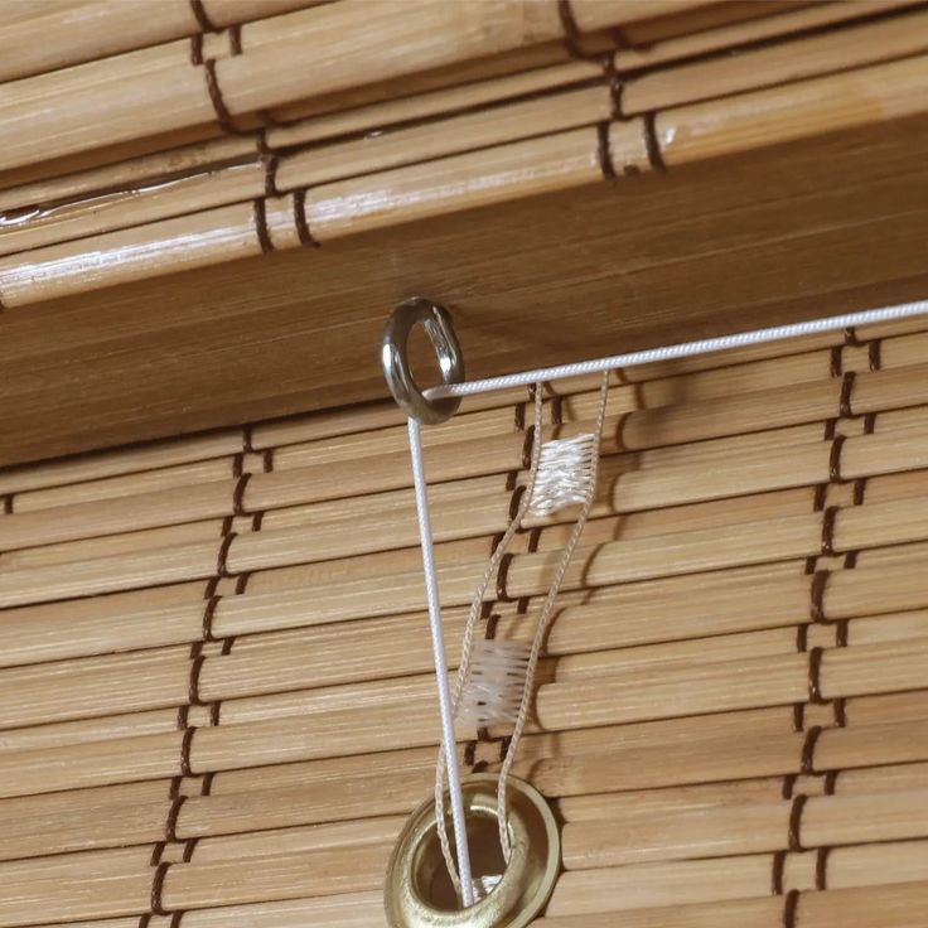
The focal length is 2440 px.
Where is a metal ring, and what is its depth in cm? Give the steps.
Pixel: (400, 359)
Edge pixels: (415, 296), (429, 424)
Size in pixels = sqrt((429 - 415)**2 + (424 - 296)**2) = 129 px
Physical size ~ 1.6 cm
Distance = focal length * physical size / size in pixels = 2440 * 1.6 / 129 = 30.3 cm
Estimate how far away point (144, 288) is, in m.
0.300
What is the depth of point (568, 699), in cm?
30.2
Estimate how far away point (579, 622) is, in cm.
30.8
